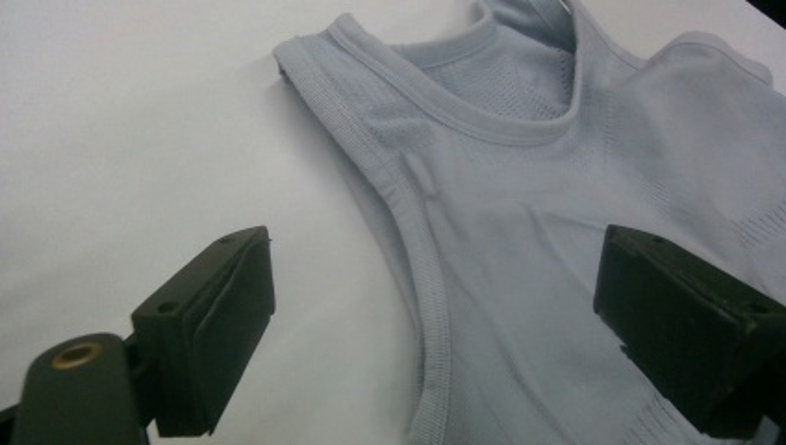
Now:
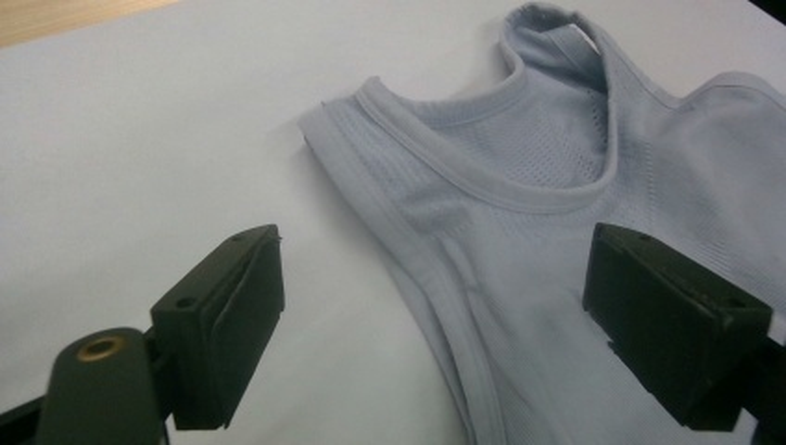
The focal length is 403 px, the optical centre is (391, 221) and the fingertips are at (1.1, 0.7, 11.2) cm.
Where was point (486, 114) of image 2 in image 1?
[453, 58]
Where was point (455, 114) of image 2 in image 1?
[422, 55]
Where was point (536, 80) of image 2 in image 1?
[508, 35]
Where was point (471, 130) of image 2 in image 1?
[438, 74]
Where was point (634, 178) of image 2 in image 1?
[594, 124]
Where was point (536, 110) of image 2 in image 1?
[504, 59]
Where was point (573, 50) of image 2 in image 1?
[546, 9]
